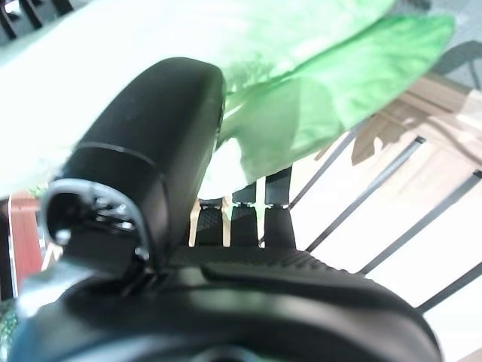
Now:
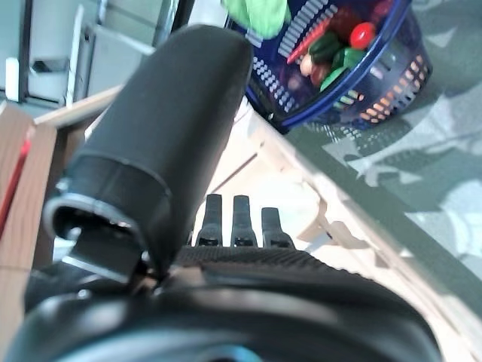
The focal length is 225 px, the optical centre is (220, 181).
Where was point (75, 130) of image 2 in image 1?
hidden
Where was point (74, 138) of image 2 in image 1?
hidden
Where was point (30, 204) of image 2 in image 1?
hidden
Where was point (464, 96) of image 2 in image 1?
out of view
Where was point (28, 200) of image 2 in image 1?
hidden
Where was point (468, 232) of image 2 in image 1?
out of view
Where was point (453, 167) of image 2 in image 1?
out of view
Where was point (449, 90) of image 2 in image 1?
out of view
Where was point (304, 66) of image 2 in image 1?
out of view
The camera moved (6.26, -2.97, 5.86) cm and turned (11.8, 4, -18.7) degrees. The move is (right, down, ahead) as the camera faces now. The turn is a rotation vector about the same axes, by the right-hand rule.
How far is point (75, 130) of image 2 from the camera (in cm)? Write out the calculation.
Same point in image 1: hidden, so can't triangulate
Depth by eye ≈ 66.1 cm
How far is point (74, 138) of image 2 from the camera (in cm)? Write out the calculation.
Same point in image 1: hidden, so can't triangulate
Depth by eye ≈ 63.7 cm
